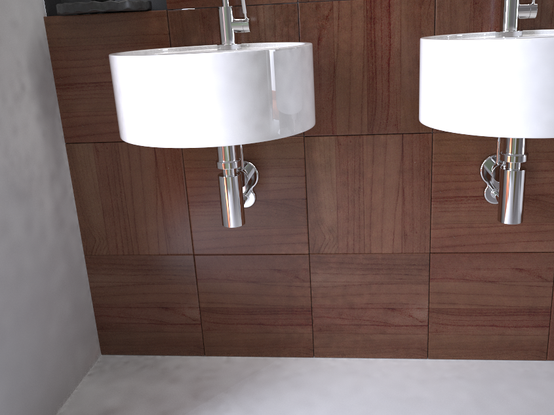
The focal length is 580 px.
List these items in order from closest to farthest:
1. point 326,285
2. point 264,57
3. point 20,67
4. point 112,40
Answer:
point 264,57 < point 20,67 < point 112,40 < point 326,285

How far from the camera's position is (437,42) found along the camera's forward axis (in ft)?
3.48

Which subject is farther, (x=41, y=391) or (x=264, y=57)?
(x=41, y=391)

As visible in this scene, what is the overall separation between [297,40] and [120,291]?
849 millimetres

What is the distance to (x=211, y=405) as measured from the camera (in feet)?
4.83

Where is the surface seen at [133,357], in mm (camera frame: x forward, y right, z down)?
(1711, -417, 438)

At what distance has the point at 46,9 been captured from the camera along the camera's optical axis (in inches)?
57.2

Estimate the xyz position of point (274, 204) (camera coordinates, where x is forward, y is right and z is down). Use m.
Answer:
(1.52, -0.01, -0.01)

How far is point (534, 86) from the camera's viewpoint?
955 mm

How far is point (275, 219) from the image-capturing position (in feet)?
5.01

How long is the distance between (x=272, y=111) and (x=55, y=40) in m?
0.70

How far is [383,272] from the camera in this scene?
5.04 ft

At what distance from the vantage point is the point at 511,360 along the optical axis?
1566 mm

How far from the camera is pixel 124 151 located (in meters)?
1.53

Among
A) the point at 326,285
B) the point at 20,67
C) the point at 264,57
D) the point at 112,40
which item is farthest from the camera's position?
the point at 326,285

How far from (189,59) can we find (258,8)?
0.43 meters

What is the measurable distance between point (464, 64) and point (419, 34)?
36 cm

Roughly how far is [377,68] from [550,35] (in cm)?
38

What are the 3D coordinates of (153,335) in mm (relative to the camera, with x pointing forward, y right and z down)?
(1692, -357, 369)

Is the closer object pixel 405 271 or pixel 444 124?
pixel 444 124

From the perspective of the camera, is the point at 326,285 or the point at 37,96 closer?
the point at 37,96

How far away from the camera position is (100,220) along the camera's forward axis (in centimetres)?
160

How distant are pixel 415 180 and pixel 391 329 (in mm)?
426
